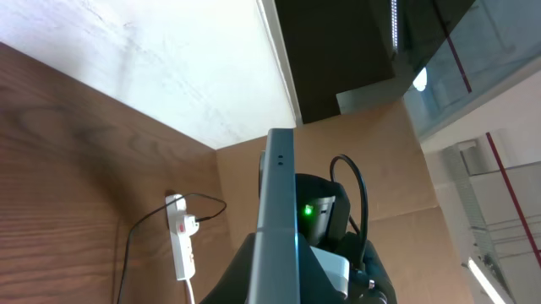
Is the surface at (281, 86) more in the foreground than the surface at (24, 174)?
No.

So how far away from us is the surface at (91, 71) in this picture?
Around 48.6cm.

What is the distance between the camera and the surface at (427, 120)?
Around 305.0cm.

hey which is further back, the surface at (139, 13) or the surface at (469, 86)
The surface at (469, 86).

